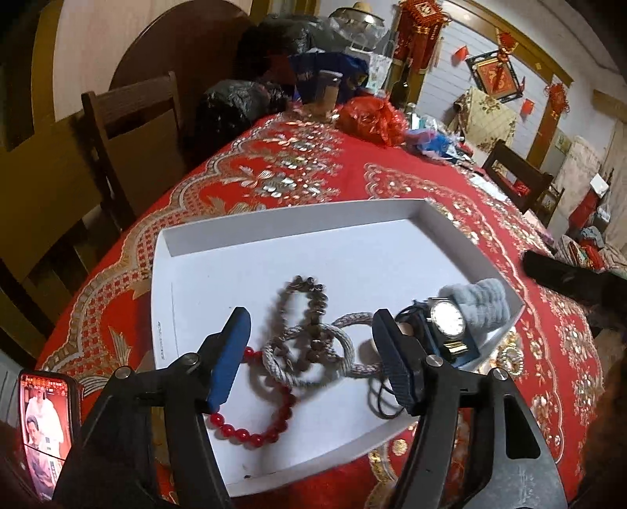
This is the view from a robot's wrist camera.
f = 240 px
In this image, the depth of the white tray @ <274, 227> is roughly 9.6 in.
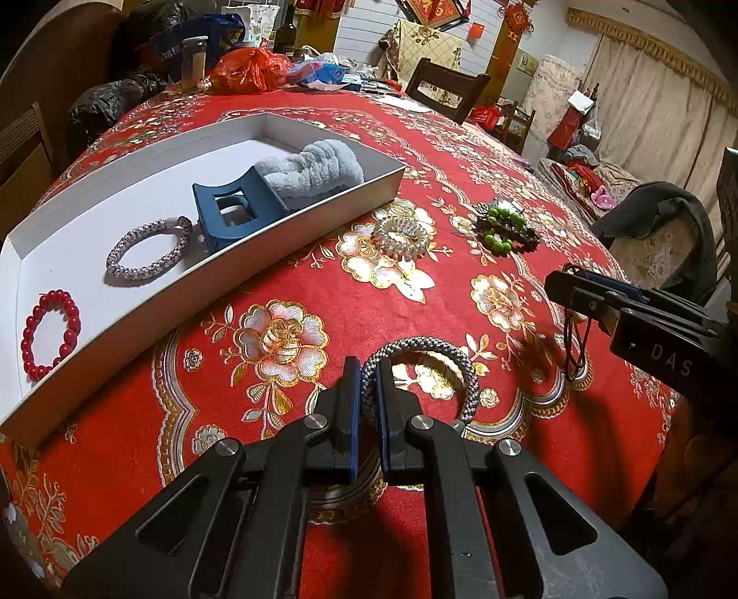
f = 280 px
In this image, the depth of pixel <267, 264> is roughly 6.2 in.
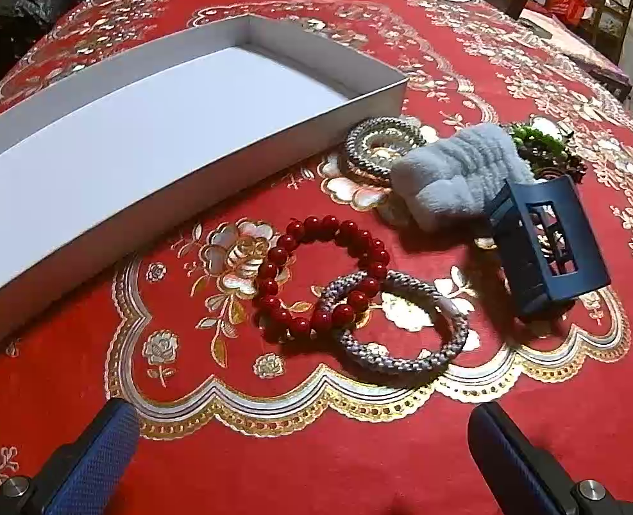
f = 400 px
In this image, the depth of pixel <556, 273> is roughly 7.8 in.
